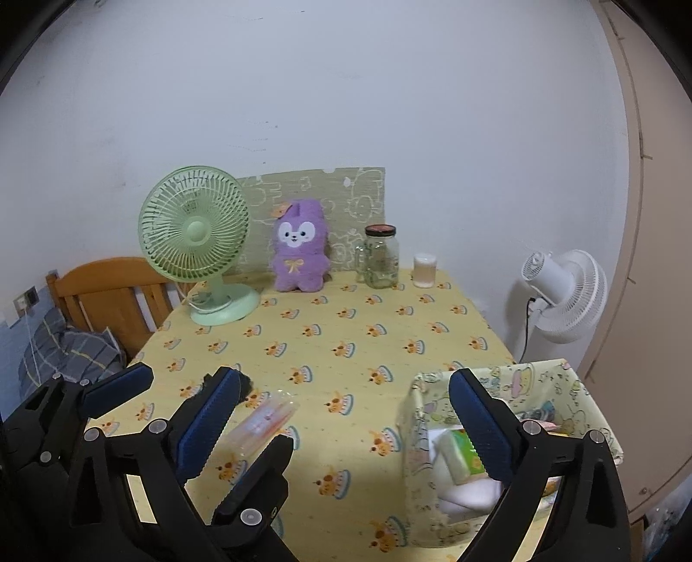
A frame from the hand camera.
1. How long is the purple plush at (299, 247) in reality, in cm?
22.3 cm
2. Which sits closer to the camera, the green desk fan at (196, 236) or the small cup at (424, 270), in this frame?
The green desk fan
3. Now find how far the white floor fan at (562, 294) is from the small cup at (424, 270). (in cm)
41.7 cm
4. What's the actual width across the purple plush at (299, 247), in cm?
12.9 cm
